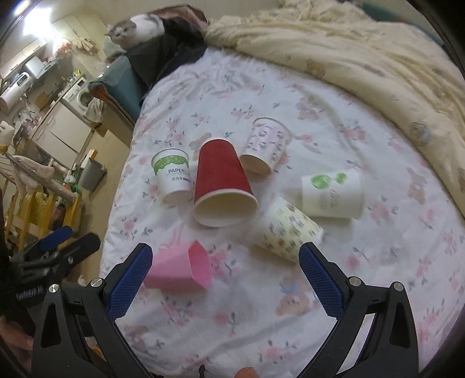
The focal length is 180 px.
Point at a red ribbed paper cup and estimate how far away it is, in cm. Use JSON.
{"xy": [225, 200], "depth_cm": 22.9}
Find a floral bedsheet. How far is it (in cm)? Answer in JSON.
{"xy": [260, 317], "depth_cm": 18.9}
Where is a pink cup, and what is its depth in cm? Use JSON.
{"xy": [180, 268], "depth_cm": 20.0}
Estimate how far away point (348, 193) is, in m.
0.175
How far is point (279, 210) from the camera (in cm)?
18.8
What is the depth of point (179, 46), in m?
0.729
